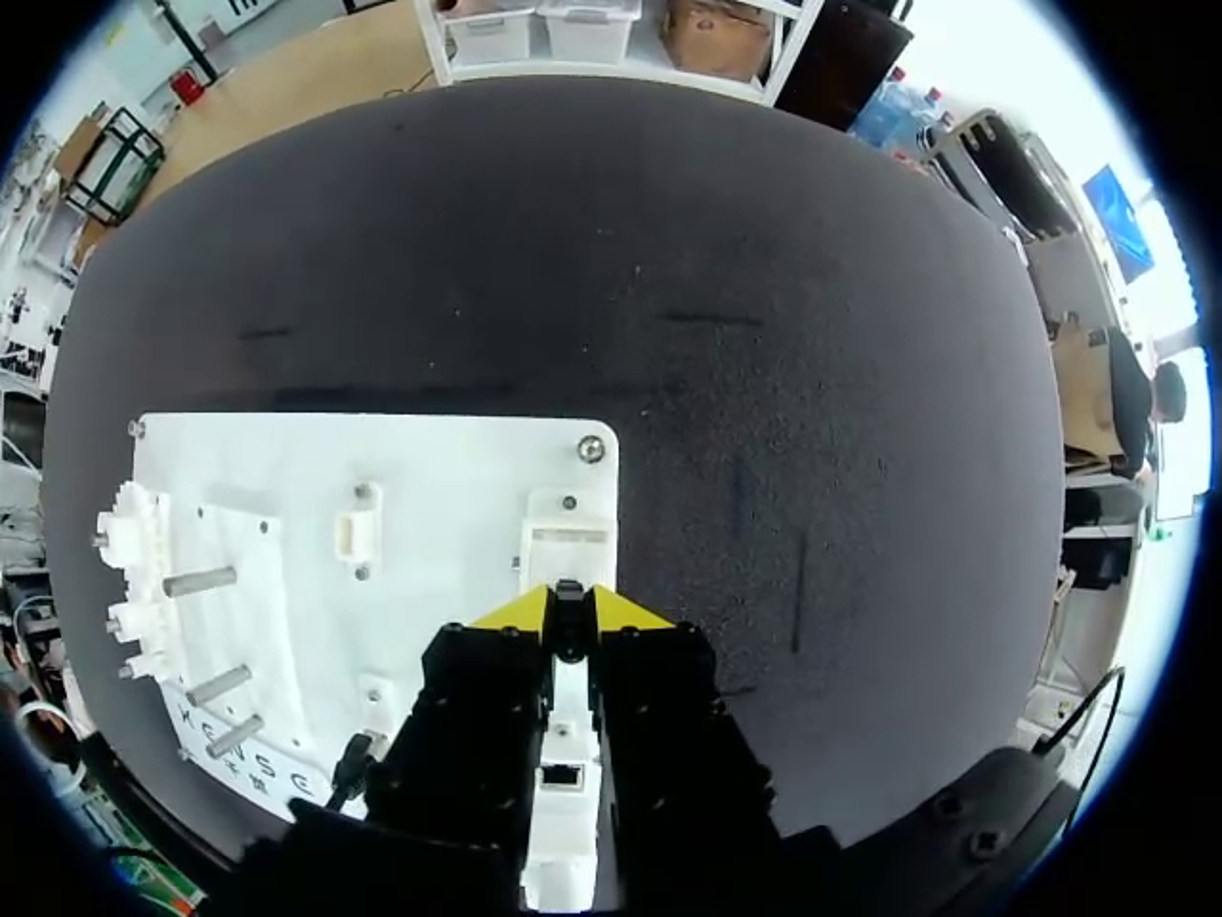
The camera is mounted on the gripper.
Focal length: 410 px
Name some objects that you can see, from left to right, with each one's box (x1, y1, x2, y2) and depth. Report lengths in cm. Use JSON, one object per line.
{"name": "white task board", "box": [132, 415, 619, 818], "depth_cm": 12.3}
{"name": "white plastic connector", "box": [334, 483, 384, 571], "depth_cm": 12.3}

